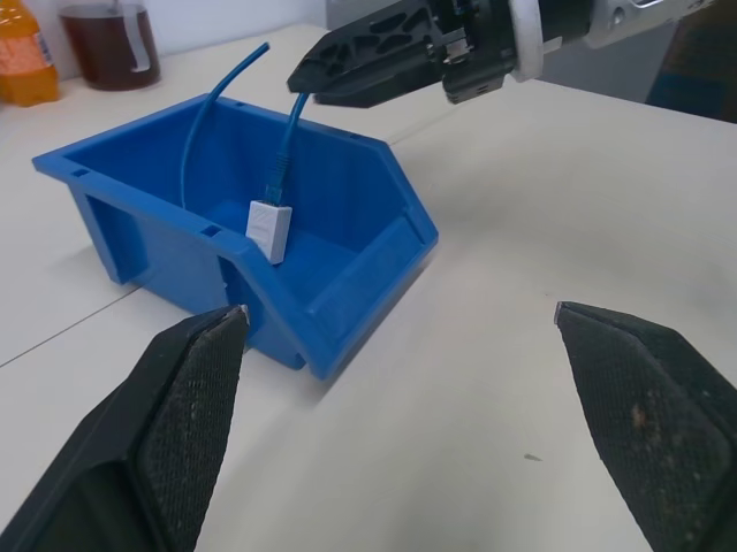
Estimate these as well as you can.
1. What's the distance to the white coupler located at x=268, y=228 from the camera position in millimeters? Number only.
275
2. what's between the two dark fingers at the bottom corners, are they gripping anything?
Nothing, they're open and empty.
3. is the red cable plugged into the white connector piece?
The cable is blue, not red.
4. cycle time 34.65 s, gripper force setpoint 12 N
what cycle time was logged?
34.65 s
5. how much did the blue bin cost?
Can't tell from the photo.
